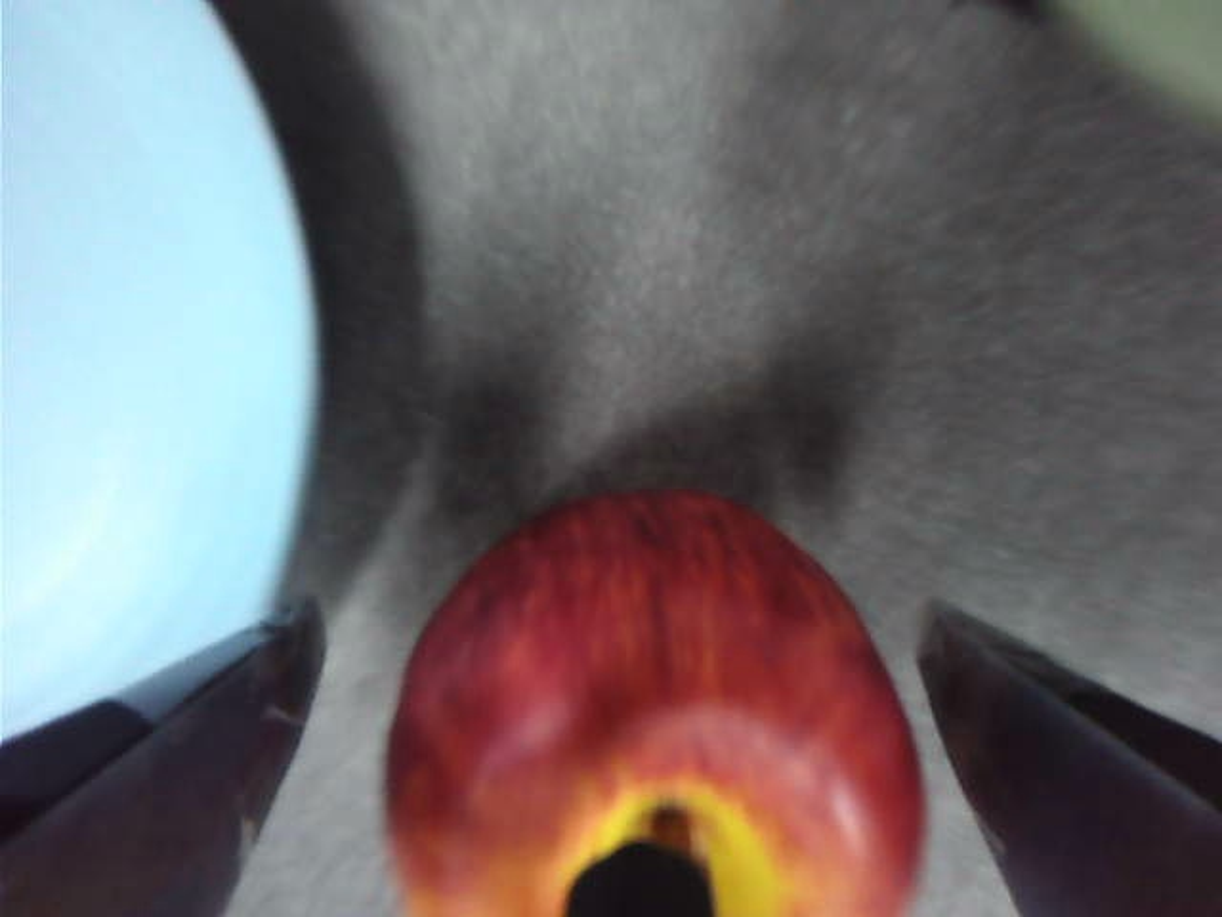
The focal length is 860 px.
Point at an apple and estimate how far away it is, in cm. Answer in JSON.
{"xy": [659, 707], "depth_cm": 9.2}
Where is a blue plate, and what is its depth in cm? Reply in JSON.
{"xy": [136, 342], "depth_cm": 14.7}
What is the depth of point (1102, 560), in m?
0.16
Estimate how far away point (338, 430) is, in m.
0.16
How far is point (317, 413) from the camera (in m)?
0.15
